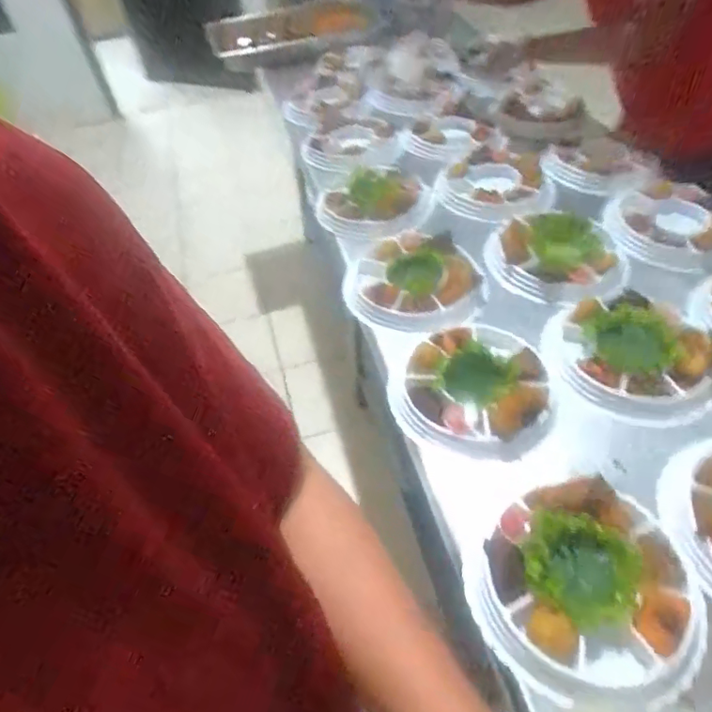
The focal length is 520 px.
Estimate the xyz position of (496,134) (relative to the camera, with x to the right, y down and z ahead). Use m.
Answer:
(0.318, -0.502, 1.190)

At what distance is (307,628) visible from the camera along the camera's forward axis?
0.260 m

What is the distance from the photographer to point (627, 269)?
888 millimetres

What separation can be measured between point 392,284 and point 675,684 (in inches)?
23.64

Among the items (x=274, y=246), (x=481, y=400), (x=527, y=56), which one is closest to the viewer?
(x=481, y=400)

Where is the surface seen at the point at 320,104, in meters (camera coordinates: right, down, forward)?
(-0.090, -0.644, 1.345)

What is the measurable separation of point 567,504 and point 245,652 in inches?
16.34

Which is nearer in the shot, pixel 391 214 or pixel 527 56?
pixel 391 214

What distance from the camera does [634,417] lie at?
0.686m

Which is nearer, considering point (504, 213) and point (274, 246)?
point (504, 213)

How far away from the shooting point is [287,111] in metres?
1.424

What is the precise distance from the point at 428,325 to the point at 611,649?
458 mm

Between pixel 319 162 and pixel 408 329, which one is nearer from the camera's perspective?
pixel 408 329

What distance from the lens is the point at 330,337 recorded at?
2.181m

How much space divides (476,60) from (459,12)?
200mm

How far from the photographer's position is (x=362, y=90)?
1.352 m

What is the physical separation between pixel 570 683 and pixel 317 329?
71.38 inches

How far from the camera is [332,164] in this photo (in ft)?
3.732

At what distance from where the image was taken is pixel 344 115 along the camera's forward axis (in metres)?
1.282

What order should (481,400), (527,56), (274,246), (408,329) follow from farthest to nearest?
(274,246), (527,56), (408,329), (481,400)

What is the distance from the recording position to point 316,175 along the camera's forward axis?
118.1cm

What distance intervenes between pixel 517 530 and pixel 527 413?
0.166m

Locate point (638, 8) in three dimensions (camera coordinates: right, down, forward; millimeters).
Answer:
(434, -533, 806)
